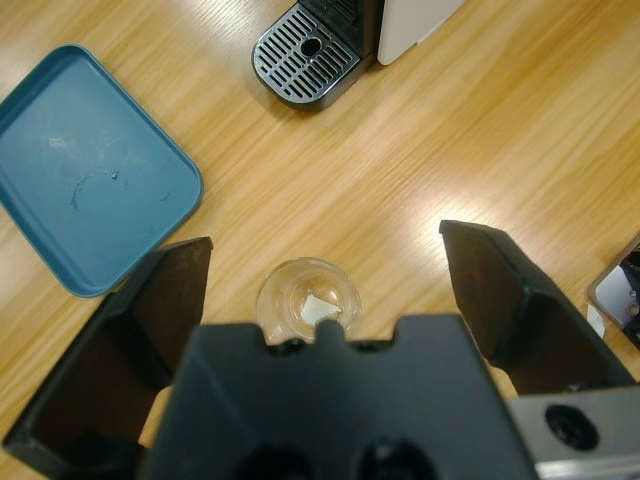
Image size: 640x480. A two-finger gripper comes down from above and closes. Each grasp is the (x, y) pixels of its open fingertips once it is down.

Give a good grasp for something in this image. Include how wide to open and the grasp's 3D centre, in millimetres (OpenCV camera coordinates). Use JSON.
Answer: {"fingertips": [[306, 244], [313, 285]], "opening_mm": 38, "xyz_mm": [-15, 5, 271]}

